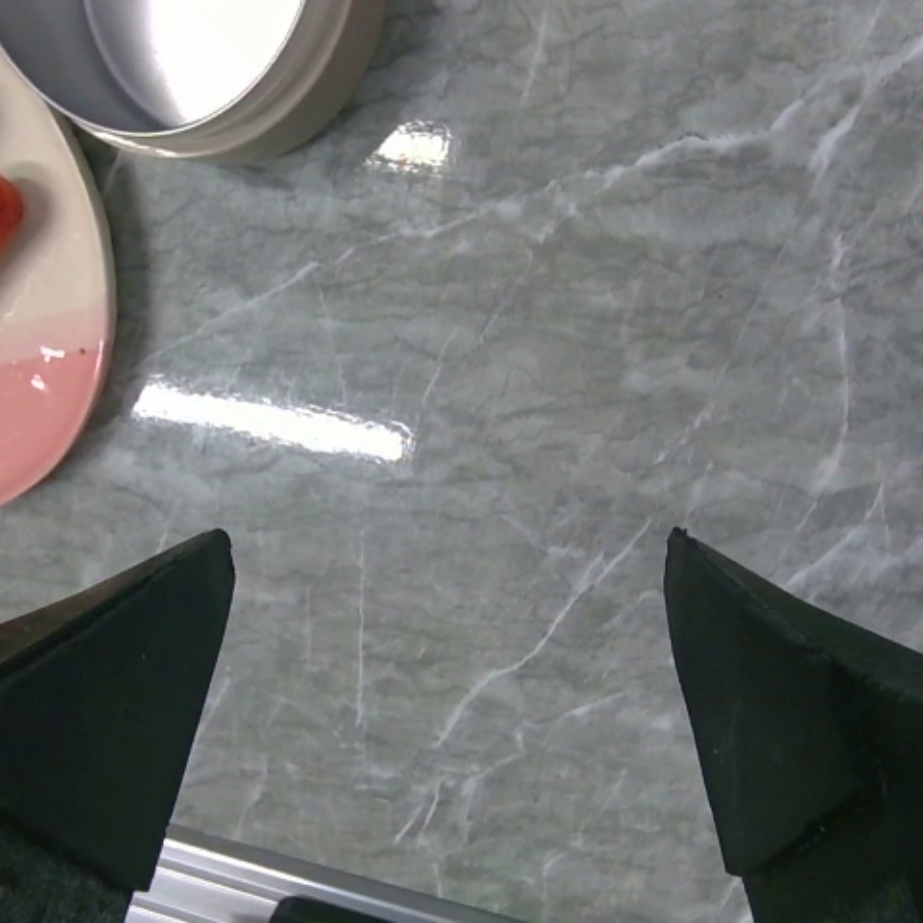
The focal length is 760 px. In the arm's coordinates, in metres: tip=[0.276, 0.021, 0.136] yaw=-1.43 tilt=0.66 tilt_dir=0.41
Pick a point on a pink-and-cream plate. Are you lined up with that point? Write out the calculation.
Pink-and-cream plate: at (14, 389)
Spot straight below the gripper: (533, 423)
Offset right in the image ≈ -0.207 m
Offset up in the image ≈ 0.008 m
Image right, in the arm's axes = (cos(yaw), sin(yaw)) = (cos(-1.43), sin(-1.43)) = (0.140, -0.990)
Image up, in the arm's axes = (-sin(yaw), cos(yaw)) = (0.990, 0.140)
Move = offset right × image right + offset up × image up = -0.207 × (0.140, -0.990) + 0.008 × (0.990, 0.140) = (-0.021, 0.206) m
Target = tip + move = (0.276, 0.021) + (-0.021, 0.206) = (0.255, 0.227) m
Distance to move = √((-0.021)² + 0.206²) = 0.207 m
Lined up (within 0.02 m)? 0.207 ≥ 0.02, so no
